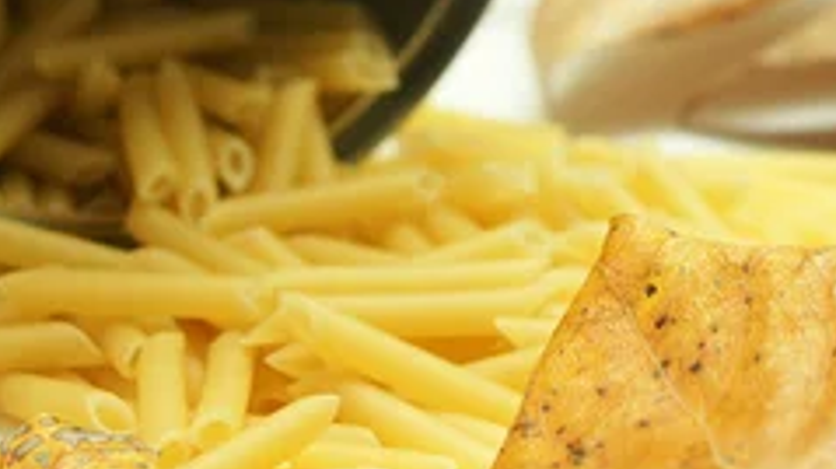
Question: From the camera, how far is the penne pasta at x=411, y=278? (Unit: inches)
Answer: 14.9 inches from the camera.

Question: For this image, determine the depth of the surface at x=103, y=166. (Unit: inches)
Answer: It's about 16.0 inches away.

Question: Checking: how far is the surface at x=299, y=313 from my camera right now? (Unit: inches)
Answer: 14.6 inches or so.

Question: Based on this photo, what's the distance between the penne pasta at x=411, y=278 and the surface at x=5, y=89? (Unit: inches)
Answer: ~2.1 inches

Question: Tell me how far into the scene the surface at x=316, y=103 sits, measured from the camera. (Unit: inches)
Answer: Roughly 16.3 inches from the viewpoint.

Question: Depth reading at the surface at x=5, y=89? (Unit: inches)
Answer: That's 16.3 inches.

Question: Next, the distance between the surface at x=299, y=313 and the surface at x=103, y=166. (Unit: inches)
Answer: Around 1.7 inches, point to point.

